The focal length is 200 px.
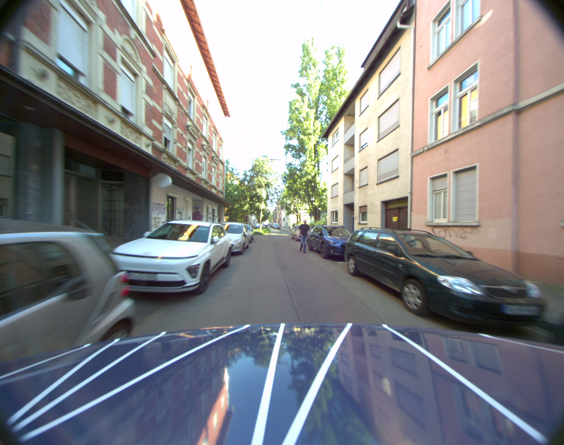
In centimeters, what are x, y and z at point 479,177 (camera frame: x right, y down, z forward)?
(631, -150, 637)

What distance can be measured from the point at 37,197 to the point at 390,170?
13795mm

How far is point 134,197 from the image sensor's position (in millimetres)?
7587

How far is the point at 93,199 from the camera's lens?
7.41 meters

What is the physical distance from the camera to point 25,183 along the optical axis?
4.02m

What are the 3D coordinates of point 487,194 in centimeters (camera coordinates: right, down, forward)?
(634, -93, 614)

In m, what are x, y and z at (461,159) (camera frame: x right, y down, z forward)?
(6.28, -2.29, 6.98)

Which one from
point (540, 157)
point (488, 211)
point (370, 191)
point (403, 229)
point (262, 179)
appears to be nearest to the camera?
point (540, 157)

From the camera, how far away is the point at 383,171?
1211 cm

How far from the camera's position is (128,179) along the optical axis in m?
7.58

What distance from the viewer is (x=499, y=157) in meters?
5.83

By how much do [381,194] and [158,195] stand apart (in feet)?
39.9

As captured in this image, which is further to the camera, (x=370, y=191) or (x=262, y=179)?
(x=262, y=179)

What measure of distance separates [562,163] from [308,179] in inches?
1191

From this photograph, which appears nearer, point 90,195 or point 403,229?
point 90,195

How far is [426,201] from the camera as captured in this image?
8.48 m

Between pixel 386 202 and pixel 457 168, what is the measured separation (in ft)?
15.1

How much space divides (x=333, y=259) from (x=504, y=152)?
676cm

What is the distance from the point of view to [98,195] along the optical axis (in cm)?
755

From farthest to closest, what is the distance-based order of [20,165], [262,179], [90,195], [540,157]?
[262,179], [90,195], [540,157], [20,165]

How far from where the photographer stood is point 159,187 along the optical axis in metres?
7.68

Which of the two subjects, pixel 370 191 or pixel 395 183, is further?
pixel 370 191

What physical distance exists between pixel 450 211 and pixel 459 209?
26 centimetres
